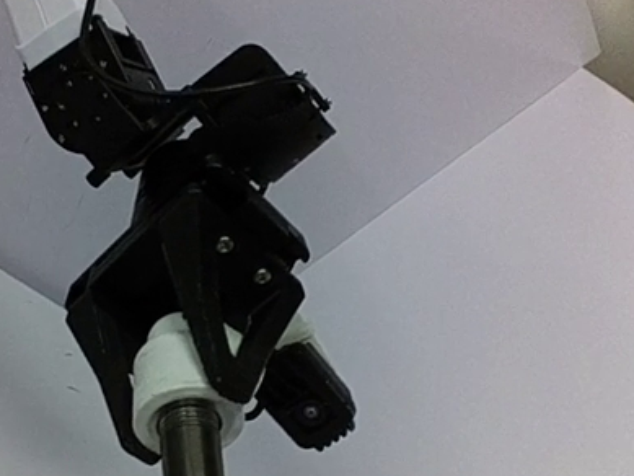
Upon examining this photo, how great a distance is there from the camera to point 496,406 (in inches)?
25.86

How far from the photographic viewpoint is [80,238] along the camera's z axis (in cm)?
77.4

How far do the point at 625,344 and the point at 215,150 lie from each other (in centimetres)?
56.1

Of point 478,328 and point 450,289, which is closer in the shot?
point 478,328

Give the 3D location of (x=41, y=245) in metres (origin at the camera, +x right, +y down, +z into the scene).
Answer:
(-0.403, 0.005, 0.758)

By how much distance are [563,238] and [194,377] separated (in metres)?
0.686

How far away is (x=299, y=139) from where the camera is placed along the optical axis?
0.295 meters

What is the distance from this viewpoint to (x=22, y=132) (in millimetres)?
650

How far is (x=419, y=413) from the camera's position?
0.707 metres

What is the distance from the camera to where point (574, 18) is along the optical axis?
0.815m

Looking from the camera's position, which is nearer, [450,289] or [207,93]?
[207,93]

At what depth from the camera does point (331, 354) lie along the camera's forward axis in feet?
2.749

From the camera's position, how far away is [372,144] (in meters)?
0.868

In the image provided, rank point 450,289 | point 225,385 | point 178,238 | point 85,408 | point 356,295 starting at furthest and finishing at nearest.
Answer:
1. point 356,295
2. point 450,289
3. point 85,408
4. point 178,238
5. point 225,385

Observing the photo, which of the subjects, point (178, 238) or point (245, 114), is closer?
point (178, 238)

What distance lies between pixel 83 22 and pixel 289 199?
2.015ft

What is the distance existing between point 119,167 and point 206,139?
0.055 m

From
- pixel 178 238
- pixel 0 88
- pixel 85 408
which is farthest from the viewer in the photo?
pixel 85 408

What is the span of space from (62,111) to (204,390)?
202 millimetres

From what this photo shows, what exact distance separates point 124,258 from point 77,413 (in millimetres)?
576

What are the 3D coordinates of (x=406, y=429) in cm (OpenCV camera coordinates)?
(12.2, 24.7, 70.3)

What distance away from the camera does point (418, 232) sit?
0.892 meters

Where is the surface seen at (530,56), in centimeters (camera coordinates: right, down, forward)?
(34.9, -29.5, 84.0)
